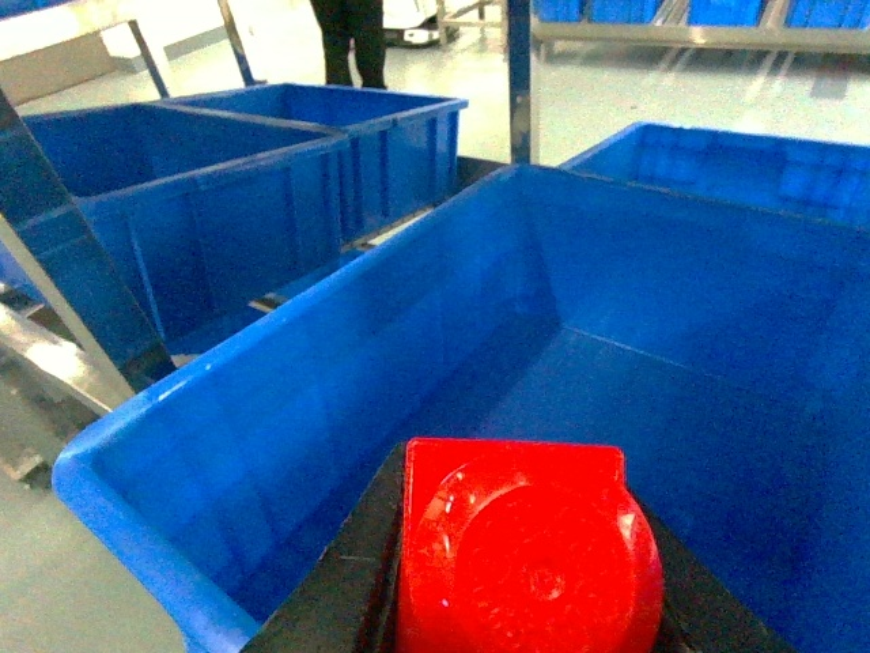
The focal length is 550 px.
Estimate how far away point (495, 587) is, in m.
0.062
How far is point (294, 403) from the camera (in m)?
0.332
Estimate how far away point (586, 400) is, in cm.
47.9
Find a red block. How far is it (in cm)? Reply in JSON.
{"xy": [529, 548], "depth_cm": 6.4}
